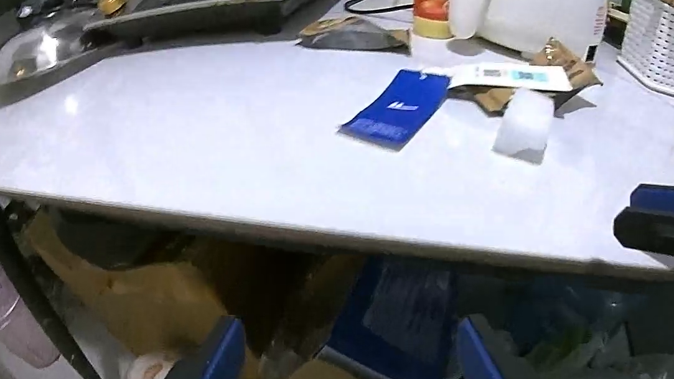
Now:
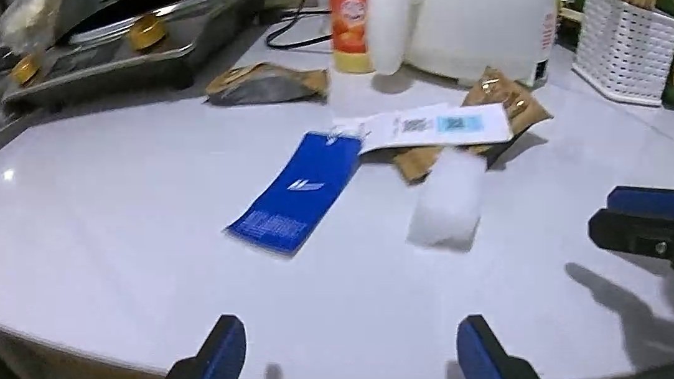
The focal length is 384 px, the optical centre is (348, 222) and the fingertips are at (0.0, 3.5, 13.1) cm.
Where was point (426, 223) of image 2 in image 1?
[509, 136]
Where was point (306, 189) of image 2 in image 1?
[403, 109]
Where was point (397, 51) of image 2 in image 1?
[475, 20]
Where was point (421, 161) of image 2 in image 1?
[498, 98]
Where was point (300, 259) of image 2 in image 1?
[403, 155]
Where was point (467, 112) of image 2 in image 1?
[534, 70]
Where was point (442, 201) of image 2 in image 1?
[522, 121]
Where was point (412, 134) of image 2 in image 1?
[491, 78]
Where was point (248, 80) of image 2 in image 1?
[338, 29]
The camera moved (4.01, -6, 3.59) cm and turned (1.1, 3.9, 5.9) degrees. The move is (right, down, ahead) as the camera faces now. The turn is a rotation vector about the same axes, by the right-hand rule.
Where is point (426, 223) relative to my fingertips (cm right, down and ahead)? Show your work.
Match in image 1: (509, 136)
Lens distortion: too large to triangulate
Depth: about 19.4 cm
Right of the camera = (x - centre x) * depth / focal length = (426 - 348) * 19.4 / 384 = 3.9 cm
Down from the camera = (y - centre y) * depth / focal length = (223 - 222) * 19.4 / 384 = 0.1 cm
Offset = (right, down, depth) - fingertips = (3.9, 0.1, 19.4) - (0.0, 3.5, 13.1) = (3.9, -3.4, 6.3) cm
Would the fingertips close on that exact spot? no
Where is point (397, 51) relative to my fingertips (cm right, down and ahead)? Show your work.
Match in image 1: (475, 20)
Lens distortion: too large to triangulate
Depth: about 30.2 cm
Right of the camera: about 4.2 cm
Down from the camera: about -14.5 cm
Offset = (right, down, depth) - fingertips = (4.2, -14.5, 30.2) - (0.0, 3.5, 13.1) = (4.2, -18.0, 17.1) cm
Would the fingertips close on that exact spot? no
